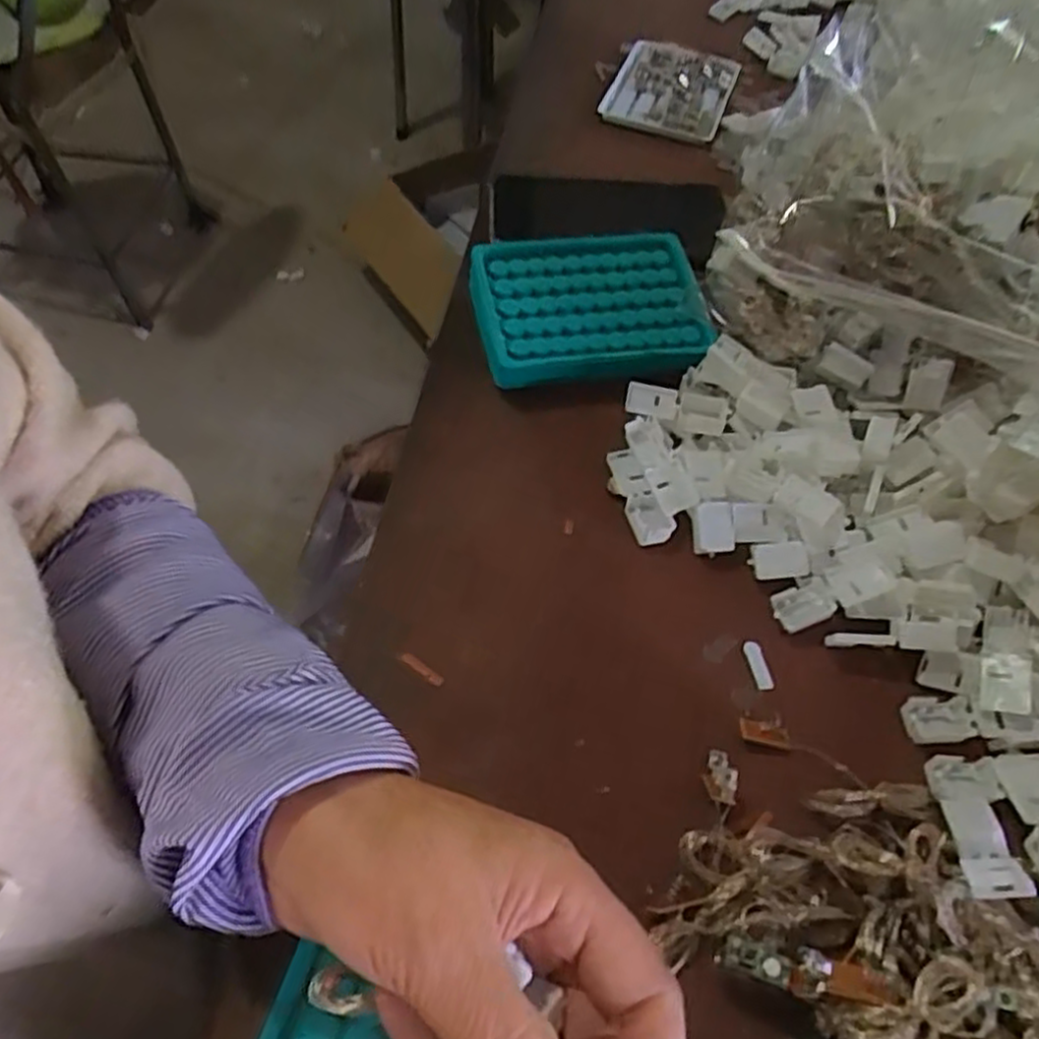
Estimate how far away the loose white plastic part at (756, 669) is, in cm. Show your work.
Endpoints: (748, 640), (767, 691)
True span: about 2.6 cm
Span in the image = sqrt((767 - 748)^2 + (691 - 640)^2) = 54 px
Focal length: about 750 px
Depth = focal length * true span / span in the image = 750 * 2.6 / 54 = 36.1 cm
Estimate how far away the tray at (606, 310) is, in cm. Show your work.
Endpoints: (474, 320), (705, 299)
True span: about 13.9 cm
Span in the image = sqrt((705 - 474)^2 + (320 - 299)^2) = 232 px
Depth = focal length * true span / span in the image = 750 * 13.9 / 232 = 44.9 cm
